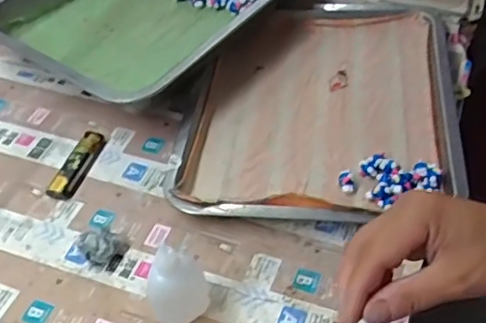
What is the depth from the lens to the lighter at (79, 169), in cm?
54.9
